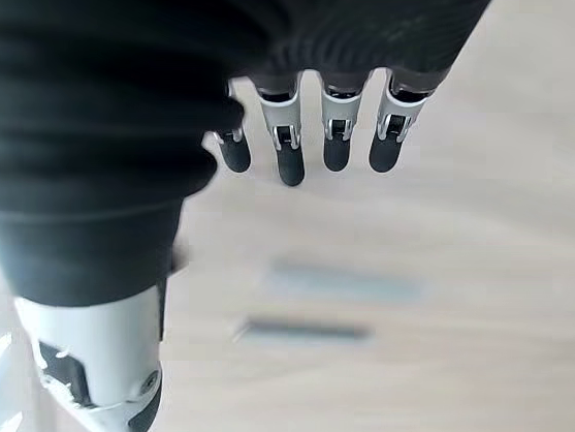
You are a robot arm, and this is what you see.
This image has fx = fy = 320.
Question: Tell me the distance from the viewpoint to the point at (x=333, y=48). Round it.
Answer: About 8 centimetres

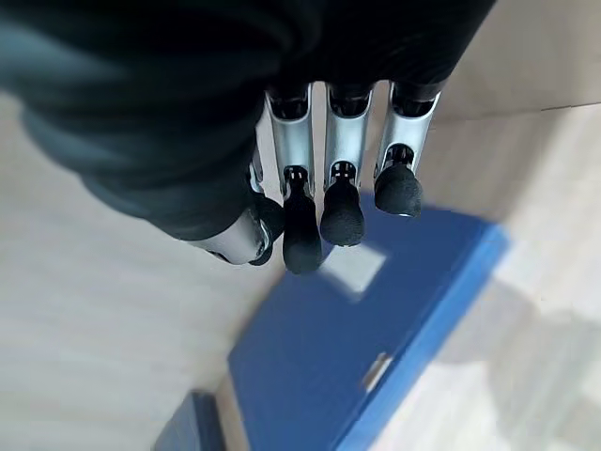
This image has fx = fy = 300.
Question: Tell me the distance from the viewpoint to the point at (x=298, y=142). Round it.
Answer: About 12 centimetres

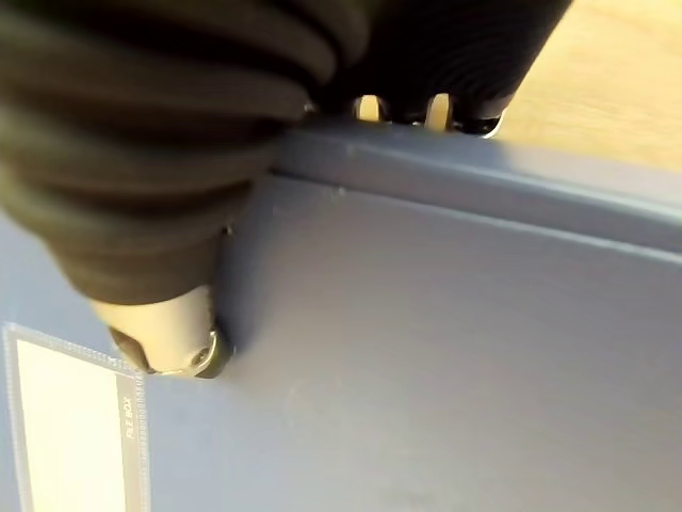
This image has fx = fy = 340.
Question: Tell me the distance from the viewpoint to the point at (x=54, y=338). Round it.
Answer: About 14 centimetres

